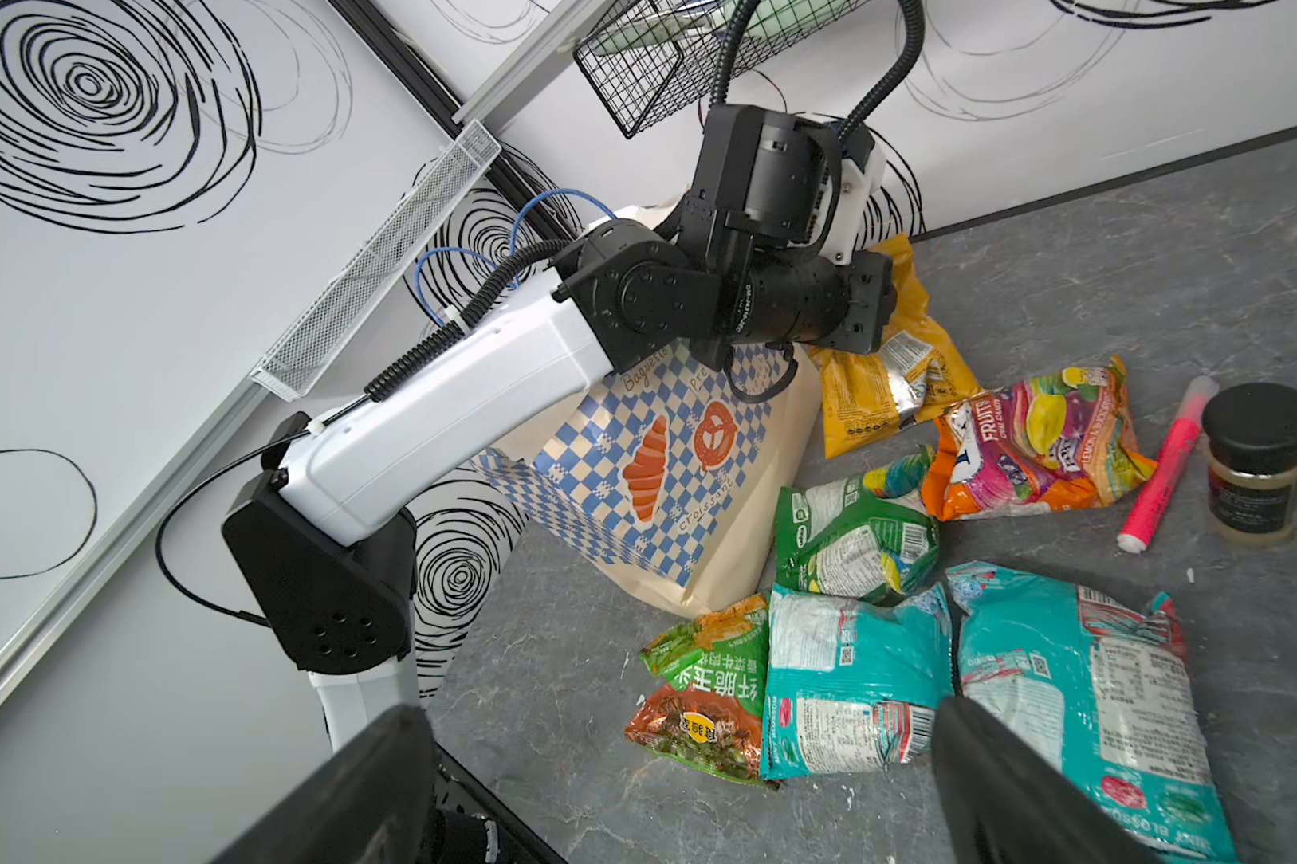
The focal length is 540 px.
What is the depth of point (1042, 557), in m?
0.39
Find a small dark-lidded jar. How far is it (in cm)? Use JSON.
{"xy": [1258, 418], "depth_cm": 26.7}
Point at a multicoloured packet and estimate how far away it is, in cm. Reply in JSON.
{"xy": [1040, 445], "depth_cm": 39.6}
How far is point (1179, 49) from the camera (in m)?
0.47
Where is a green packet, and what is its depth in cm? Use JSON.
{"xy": [854, 528], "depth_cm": 42.5}
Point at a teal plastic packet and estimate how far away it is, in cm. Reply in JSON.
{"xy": [1072, 665], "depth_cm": 30.2}
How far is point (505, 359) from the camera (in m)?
0.28
